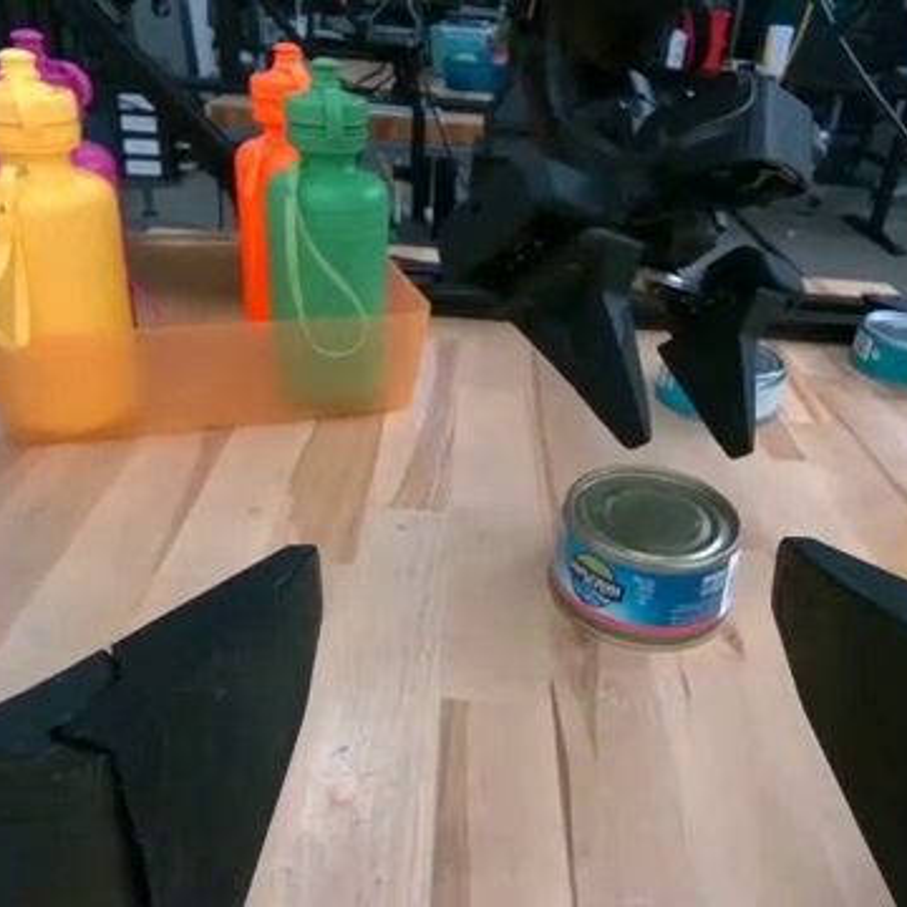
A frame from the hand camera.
1. Tell me whether the lid located at (328,112) is left or right of the end effector.
Left, I think.
2. Along the gripper frame's vertical axis, how far is the lid located at (328,112) from where the gripper points?
Nudge it 2.8 inches up.
3. Is the tuna can located at (648,553) on the left or right of the gripper as seen in the photo?
Looks like right.
4. What distance along the pointing axis separates the jaws from the lid located at (328,112)?
Around 15.5 inches forward.
5. Tell me the along-axis distance from the gripper's tips to the tuna can located at (648,553).
Something like 8.4 inches.
